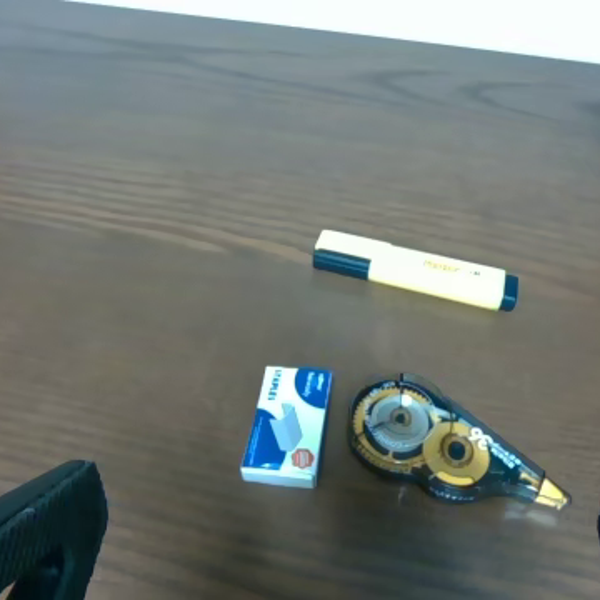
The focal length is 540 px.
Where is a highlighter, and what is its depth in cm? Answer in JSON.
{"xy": [415, 274], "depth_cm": 30.5}
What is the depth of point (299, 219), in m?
0.348
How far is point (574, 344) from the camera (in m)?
0.291
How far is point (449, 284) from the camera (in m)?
0.302
